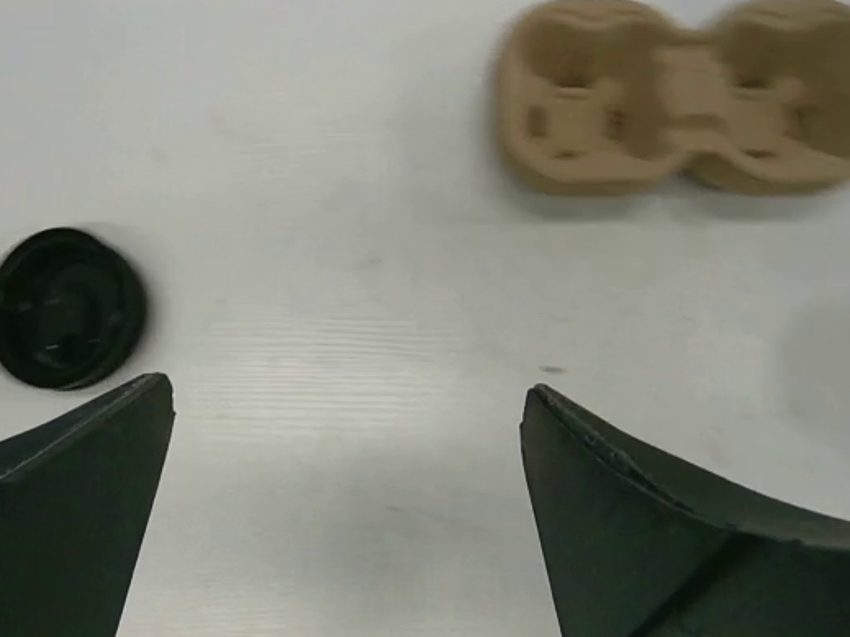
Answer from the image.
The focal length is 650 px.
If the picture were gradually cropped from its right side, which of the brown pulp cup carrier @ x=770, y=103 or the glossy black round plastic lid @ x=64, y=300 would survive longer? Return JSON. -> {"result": "the glossy black round plastic lid"}
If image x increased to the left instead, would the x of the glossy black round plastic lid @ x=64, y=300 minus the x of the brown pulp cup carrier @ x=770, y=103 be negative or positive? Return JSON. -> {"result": "positive"}
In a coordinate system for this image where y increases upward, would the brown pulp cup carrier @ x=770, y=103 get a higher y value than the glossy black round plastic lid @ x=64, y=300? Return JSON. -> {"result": "yes"}
